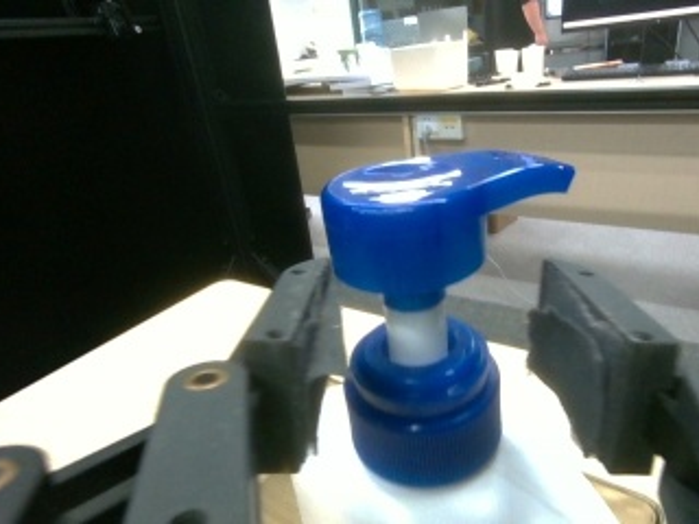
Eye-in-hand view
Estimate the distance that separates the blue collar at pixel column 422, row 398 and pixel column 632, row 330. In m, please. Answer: 0.04
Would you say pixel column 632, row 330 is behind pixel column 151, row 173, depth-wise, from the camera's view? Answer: no
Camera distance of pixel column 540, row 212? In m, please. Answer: 1.54
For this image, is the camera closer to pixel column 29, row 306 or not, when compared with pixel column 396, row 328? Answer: no
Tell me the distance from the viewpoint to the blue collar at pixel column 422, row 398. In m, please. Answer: 0.10
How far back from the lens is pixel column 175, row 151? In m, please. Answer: 1.51
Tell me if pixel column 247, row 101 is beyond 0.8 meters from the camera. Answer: yes
